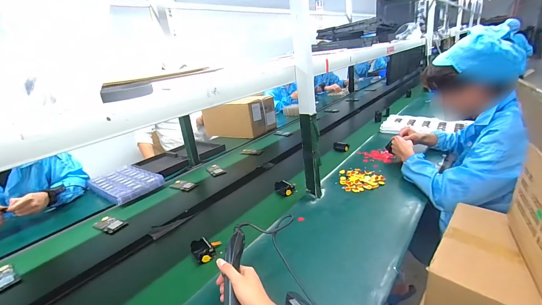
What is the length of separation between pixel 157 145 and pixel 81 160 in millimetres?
516

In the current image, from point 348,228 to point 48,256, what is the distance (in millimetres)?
928

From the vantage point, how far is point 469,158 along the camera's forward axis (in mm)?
834

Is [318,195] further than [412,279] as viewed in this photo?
No

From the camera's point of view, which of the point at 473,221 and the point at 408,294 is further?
the point at 408,294

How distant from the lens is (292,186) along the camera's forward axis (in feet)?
3.259

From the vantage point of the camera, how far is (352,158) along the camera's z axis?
3.959ft

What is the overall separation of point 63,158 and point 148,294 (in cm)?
91.6

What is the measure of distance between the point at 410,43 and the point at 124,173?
2274mm

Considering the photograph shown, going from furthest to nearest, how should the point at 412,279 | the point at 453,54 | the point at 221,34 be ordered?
the point at 221,34, the point at 412,279, the point at 453,54

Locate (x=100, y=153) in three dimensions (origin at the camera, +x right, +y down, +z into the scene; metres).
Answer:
(-1.080, 0.004, 1.672)

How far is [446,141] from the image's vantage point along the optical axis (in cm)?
122.3

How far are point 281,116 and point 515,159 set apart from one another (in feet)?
5.294

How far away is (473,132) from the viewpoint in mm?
937

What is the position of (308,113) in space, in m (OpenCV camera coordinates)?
(0.117, -0.122, 0.822)

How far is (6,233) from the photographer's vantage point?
0.995 m

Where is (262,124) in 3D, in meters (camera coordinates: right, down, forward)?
(-0.054, -0.182, 1.689)

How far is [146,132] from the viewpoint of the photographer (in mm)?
1842

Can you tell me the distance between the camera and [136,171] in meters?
1.300

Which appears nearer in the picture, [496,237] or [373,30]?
[496,237]

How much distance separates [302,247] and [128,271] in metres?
0.506

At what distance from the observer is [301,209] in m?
0.883

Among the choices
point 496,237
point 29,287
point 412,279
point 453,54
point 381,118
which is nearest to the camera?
point 496,237
